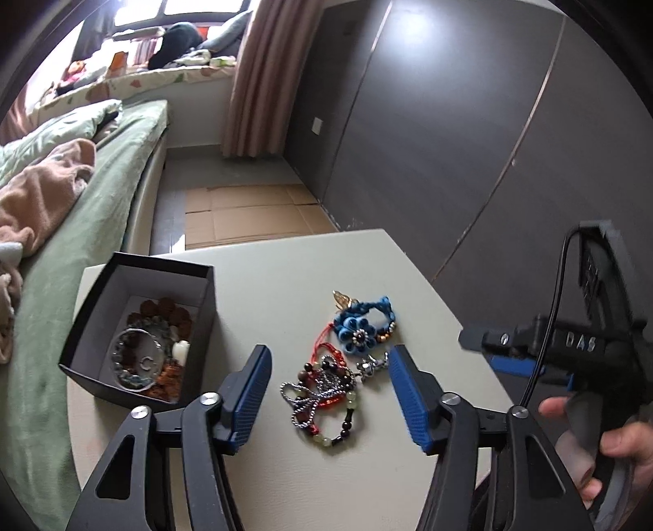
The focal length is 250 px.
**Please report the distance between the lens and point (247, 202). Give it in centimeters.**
Estimated at 112.9 centimetres.

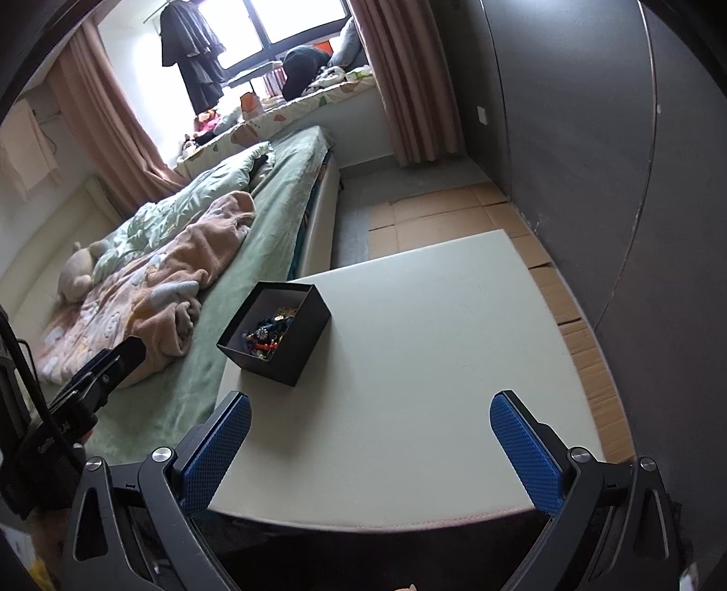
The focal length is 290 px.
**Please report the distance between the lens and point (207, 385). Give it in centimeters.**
Estimated at 36.3 centimetres.

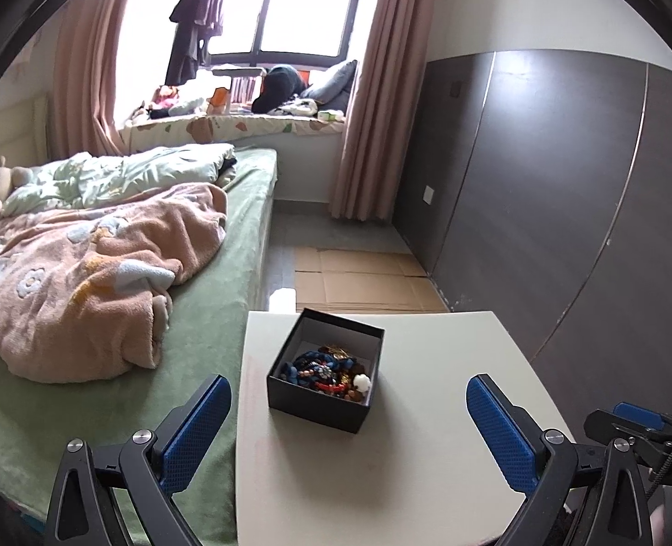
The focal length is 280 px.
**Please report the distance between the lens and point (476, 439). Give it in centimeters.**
Estimated at 26.0 centimetres.

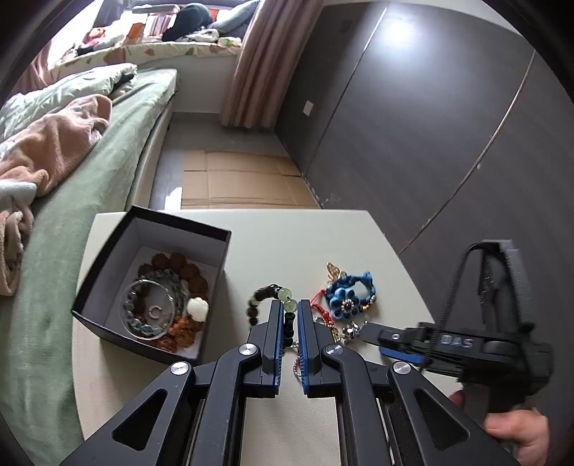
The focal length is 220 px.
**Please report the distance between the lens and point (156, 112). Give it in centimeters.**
Estimated at 59.0 centimetres.

